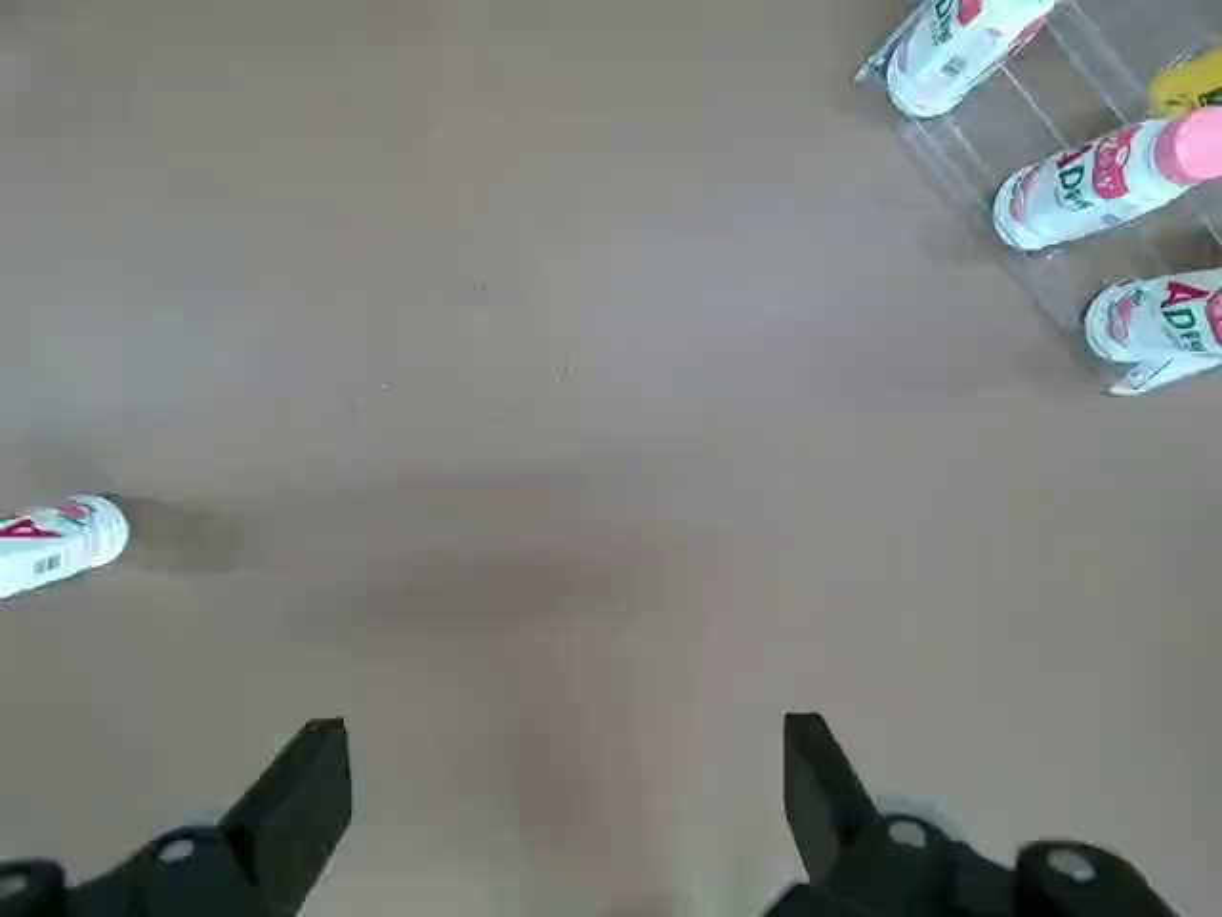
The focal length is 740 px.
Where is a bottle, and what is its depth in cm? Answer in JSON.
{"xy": [60, 545], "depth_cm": 59.3}
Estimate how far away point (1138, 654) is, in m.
0.649
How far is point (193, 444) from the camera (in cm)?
66.5
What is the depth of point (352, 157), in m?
0.624
